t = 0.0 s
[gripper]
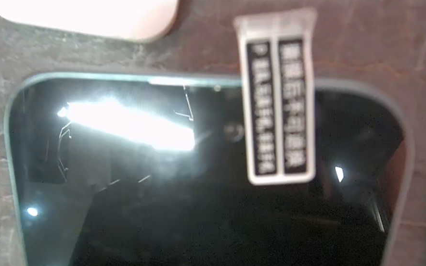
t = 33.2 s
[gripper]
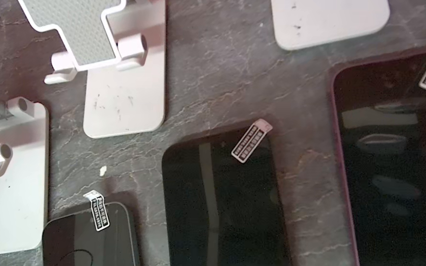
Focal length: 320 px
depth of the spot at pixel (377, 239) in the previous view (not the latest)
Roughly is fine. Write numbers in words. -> six centimetres
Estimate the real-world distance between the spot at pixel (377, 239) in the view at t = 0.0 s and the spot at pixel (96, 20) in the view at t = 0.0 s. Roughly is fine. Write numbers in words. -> ten centimetres
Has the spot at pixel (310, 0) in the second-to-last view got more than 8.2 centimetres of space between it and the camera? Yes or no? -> yes
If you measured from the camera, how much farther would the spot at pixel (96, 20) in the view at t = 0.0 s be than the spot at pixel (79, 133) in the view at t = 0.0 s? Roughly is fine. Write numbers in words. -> five centimetres
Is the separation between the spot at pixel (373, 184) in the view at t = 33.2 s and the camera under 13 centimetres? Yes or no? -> no
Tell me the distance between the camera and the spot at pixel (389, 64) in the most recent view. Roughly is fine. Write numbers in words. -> twenty centimetres
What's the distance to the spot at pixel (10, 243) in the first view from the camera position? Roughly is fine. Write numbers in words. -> eleven centimetres
